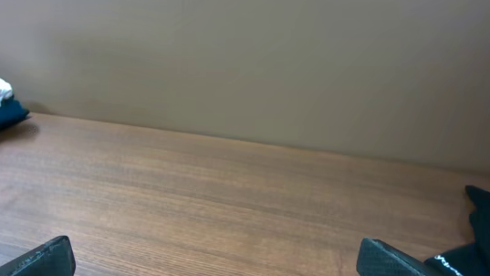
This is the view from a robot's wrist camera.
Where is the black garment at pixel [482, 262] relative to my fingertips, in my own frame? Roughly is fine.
Estimate: 30 cm right, 20 cm down and 19 cm forward.
